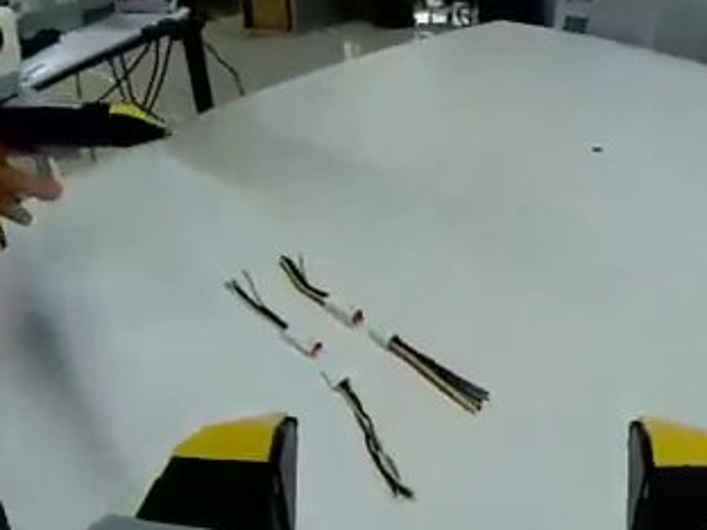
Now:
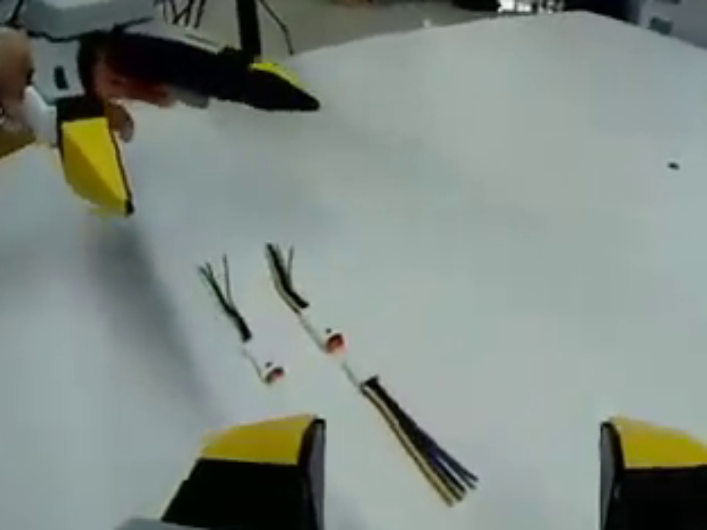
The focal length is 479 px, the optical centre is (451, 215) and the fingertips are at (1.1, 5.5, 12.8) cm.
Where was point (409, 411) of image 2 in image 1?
[426, 355]
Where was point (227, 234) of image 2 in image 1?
[237, 252]
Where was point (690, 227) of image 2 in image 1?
[625, 200]
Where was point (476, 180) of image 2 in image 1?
[434, 183]
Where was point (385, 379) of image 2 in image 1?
[401, 336]
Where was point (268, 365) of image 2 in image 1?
[310, 343]
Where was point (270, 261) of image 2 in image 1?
[286, 268]
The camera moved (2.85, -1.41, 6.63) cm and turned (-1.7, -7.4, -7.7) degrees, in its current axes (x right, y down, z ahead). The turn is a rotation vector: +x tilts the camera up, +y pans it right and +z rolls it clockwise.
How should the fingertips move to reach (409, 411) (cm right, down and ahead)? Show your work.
Same point in image 1: (426, 355)
Lens distortion: too large to triangulate
Estimated depth ≈ 19.8 cm
Right of the camera ≈ -1.9 cm
Down from the camera ≈ 8.6 cm
Offset = (right, down, depth) - fingertips = (-1.9, 8.6, 19.8) - (1.1, 5.5, 12.8) = (-3.0, 3.1, 7.0) cm
Between the fingers? no
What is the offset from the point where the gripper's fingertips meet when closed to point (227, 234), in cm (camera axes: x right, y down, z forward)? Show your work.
Same point in image 1: (237, 252)
Lens distortion: noticeable, but triangulation still works here
Without the rotation = (237, 252) rotated by (1.7, 7.4, 7.7) degrees = (306, 213)
Disparity in x = 306 - 227 = 79 px
Pixels from centre = 306 - 451 = -145 px
Depth = (focal length · move right - pixels from centre · move ahead) / disparity = (479 · 2.85 - (-145) · 6.63) / 79 = (1365.15 - (-961.35)) / 79 = 2326.5 / 79 = 29.4 cm
Right of the camera ≈ -14.8 cm
Down from the camera ≈ 1.3 cm
Offset = (right, down, depth) - fingertips = (-14.8, 1.3, 29.4) - (1.1, 5.5, 12.8) = (-15.9, -4.2, 16.6) cm
Between the fingers? no
